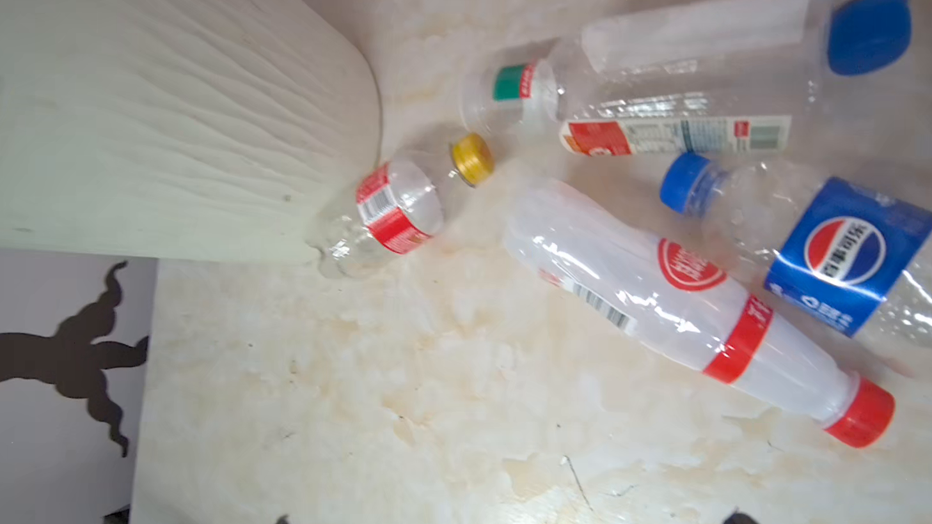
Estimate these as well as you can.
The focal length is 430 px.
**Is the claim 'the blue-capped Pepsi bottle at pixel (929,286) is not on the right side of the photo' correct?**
No.

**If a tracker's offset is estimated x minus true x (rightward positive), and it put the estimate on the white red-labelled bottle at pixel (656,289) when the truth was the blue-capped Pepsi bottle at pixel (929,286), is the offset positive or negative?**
Negative.

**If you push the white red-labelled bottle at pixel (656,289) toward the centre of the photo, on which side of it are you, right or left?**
Right.

